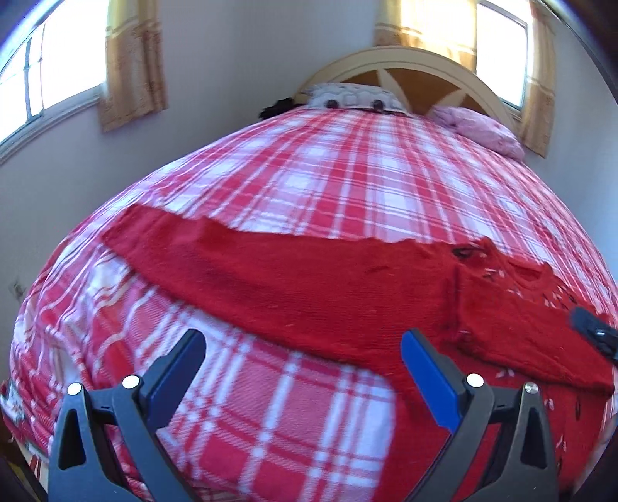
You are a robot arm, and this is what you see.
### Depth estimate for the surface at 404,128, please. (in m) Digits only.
0.823

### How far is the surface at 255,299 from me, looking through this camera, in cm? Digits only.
20.4

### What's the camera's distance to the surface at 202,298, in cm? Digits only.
20.3

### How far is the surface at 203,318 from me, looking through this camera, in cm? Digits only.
19.6

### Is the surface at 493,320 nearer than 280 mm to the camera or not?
yes

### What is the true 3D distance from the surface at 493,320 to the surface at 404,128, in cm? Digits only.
94.0

